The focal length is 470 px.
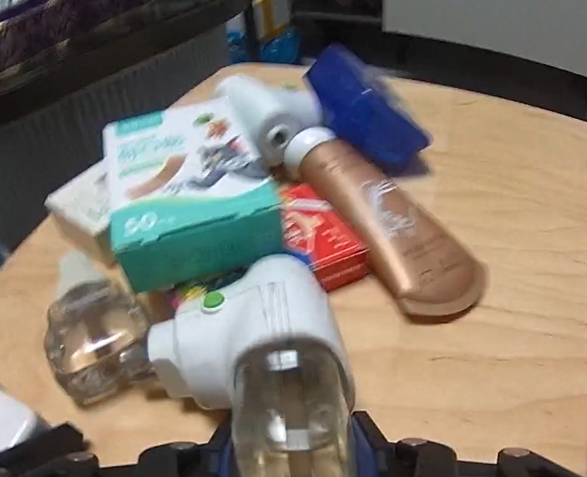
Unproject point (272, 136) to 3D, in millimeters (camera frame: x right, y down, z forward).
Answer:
(-12, -58, 263)

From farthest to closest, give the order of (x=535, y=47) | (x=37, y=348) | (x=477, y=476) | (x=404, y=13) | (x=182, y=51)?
(x=404, y=13)
(x=535, y=47)
(x=182, y=51)
(x=37, y=348)
(x=477, y=476)

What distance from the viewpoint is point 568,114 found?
119.1 centimetres

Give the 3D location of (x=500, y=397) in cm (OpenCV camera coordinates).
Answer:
(8.5, 6.2, 17.0)

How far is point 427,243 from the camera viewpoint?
21.7 centimetres

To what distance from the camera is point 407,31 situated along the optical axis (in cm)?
113.9

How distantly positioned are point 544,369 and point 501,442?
1.69 inches

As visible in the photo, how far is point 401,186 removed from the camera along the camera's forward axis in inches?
10.99

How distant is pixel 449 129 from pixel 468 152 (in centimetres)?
3.4

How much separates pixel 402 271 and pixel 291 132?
0.107m

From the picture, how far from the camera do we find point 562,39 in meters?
0.953

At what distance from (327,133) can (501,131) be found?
0.514 ft

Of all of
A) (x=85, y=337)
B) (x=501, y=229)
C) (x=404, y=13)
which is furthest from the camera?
(x=404, y=13)

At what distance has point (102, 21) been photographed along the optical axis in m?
0.430

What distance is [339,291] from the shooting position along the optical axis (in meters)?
0.219

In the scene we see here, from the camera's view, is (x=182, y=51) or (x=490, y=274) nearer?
(x=490, y=274)

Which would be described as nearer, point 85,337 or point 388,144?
point 85,337

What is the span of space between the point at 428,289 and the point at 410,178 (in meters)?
0.104

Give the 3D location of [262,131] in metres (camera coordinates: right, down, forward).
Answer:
(-0.017, -0.061, 0.263)

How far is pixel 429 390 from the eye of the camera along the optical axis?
0.176 metres

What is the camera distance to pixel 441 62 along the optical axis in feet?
4.723

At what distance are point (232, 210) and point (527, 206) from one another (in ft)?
0.596

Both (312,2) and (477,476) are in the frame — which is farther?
(312,2)
